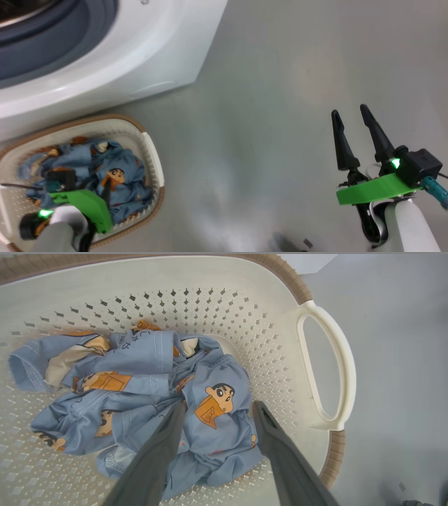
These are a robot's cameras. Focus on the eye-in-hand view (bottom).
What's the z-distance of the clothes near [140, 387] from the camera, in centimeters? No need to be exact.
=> 16 centimetres, roughly.
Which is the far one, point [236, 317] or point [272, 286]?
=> Point [236, 317] is the farther one.
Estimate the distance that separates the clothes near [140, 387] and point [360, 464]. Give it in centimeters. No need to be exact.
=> Somewhere around 39 centimetres.
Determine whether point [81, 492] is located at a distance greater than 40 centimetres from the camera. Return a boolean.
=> false
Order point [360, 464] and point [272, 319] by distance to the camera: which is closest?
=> Going with point [272, 319].
